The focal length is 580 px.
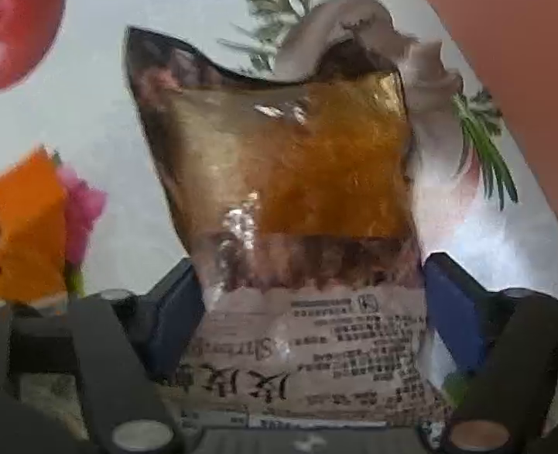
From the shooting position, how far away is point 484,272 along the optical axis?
0.16 meters

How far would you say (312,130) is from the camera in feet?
0.46

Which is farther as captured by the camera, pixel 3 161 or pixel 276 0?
pixel 3 161

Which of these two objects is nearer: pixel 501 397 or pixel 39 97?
pixel 501 397

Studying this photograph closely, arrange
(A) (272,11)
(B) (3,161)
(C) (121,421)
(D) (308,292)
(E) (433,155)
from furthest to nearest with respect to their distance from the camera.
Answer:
1. (B) (3,161)
2. (A) (272,11)
3. (E) (433,155)
4. (D) (308,292)
5. (C) (121,421)

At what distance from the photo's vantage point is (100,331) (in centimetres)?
8.6

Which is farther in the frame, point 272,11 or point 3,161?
point 3,161

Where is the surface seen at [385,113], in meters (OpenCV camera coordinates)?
(0.027, -0.029, 0.143)

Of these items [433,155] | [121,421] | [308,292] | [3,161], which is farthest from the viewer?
[3,161]

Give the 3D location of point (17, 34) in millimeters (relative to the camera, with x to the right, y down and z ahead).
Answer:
(-128, -88, 245)

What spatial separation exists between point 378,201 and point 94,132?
0.427ft

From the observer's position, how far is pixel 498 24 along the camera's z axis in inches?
5.12

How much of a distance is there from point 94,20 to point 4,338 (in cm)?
19.1

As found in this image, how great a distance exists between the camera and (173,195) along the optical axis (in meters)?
0.14

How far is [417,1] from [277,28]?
0.05 metres

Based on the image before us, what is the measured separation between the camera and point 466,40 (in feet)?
0.56

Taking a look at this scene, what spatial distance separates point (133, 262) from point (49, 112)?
8.1cm

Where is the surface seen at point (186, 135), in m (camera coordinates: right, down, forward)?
(-0.023, -0.022, 0.142)

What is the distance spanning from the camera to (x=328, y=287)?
0.13 meters

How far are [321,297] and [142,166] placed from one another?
10.5cm

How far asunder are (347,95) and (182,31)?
0.10 metres

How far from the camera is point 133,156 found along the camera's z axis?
210 millimetres

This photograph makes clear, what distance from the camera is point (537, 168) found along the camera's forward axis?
0.16 meters
